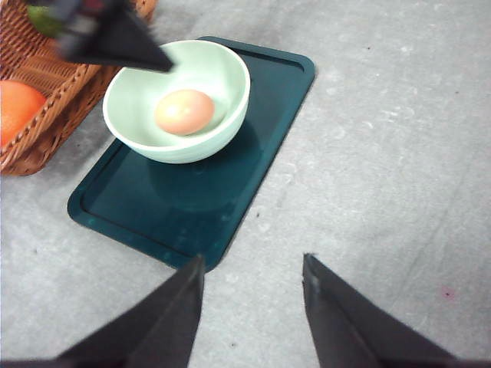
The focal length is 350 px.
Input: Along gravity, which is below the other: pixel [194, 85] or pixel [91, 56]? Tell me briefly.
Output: Pixel [194, 85] is lower.
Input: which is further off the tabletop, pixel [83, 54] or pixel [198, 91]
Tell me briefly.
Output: It's pixel [83, 54].
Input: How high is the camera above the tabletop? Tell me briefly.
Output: It's 282 millimeters up.
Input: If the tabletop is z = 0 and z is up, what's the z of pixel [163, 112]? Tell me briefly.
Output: It's 34 millimeters up.
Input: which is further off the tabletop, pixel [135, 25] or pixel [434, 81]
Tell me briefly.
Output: Pixel [135, 25] is higher.
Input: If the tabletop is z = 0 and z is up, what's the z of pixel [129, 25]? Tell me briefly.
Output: It's 148 millimeters up.
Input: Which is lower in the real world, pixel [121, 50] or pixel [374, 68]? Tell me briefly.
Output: Pixel [374, 68] is lower.
